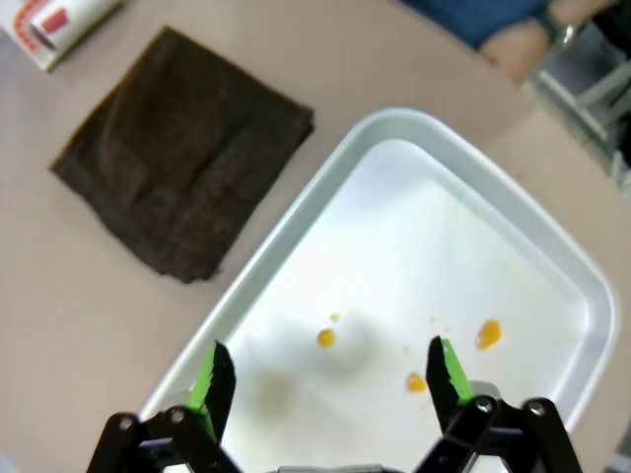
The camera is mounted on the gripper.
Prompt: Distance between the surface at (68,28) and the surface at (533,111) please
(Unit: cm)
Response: 45.4 cm

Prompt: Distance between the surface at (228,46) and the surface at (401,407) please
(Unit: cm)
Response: 32.5 cm

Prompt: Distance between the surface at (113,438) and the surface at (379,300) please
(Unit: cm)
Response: 20.1 cm

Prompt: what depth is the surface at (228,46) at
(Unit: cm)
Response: About 27.3 cm from the camera.

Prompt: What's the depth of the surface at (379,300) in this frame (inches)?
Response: Roughly 9.9 in from the viewpoint.

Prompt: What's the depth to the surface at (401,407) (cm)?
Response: It's roughly 24.1 cm from the lens.

